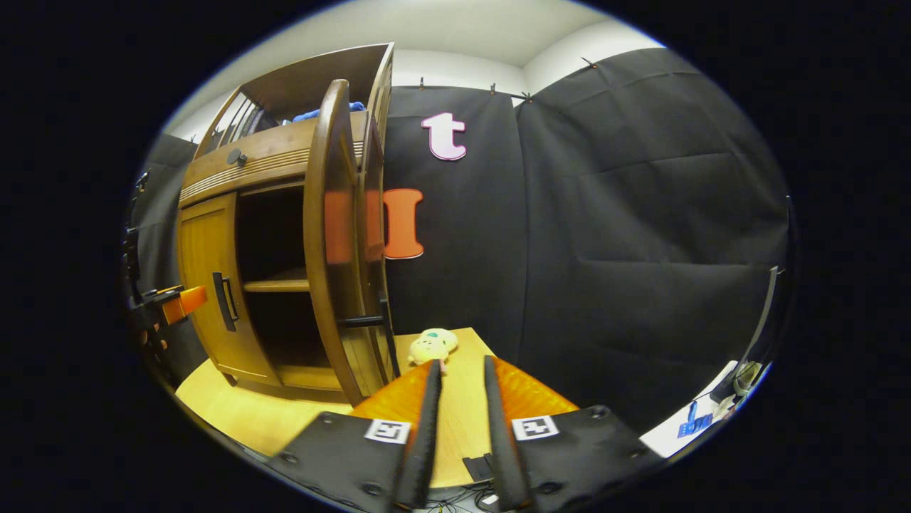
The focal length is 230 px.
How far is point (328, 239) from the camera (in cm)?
13.0
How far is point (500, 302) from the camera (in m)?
1.110
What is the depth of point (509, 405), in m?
0.076
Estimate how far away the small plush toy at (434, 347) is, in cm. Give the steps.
True size ≈ 14.7 cm
Opposite edges: (411, 343), (451, 351)
Size in the image = sqrt((451 - 411)^2 + (351 - 343)^2) = 41 px
Depth = focal length * true size / size in the image = 230 * 14.7 / 41 = 82.5 cm
